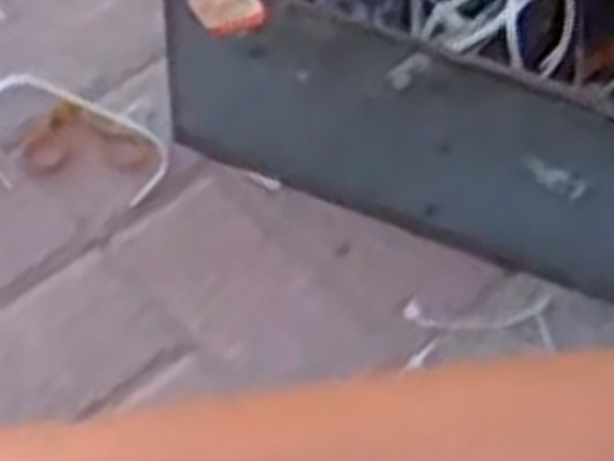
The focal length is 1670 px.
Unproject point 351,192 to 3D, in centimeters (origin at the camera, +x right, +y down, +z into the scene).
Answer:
(2.9, -2.5, 108.7)

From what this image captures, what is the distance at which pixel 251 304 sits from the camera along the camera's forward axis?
107.5 cm

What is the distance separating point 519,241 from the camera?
3.451 feet

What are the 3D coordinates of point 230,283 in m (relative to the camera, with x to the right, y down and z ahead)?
(-0.049, 0.034, 1.083)

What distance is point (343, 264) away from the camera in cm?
109.5

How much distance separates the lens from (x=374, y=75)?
0.99 m

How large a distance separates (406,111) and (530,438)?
24.53 inches

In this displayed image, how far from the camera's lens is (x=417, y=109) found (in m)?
1.00

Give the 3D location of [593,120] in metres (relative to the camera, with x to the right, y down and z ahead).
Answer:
(0.165, -0.063, 0.955)

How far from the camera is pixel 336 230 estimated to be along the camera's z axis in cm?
110.3

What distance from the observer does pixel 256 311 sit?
1.07 meters

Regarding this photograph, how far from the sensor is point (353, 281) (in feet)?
3.56

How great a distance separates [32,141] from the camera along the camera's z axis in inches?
44.59
